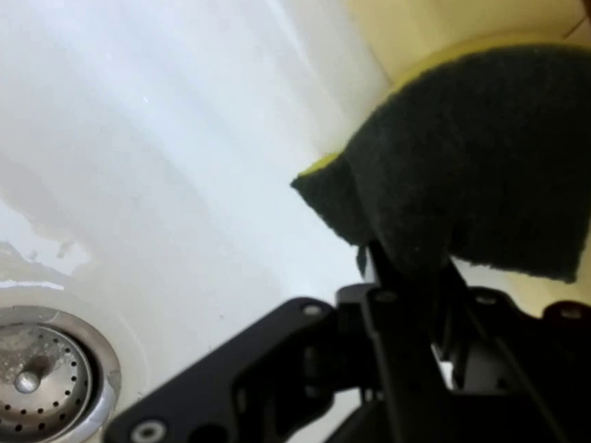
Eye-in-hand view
- Determine the distance from the round drain at pixel (21,384) to the surface at (135,331). No need to be exact.
- Just about 81 mm.
- Checking: how far is the round drain at pixel (21,384) from my camera right now? No need to be exact.
- Around 335 mm.
- How far into the scene is the sponge at pixel (508,155), counting from the camera? No need to be exact.
- About 130 mm.
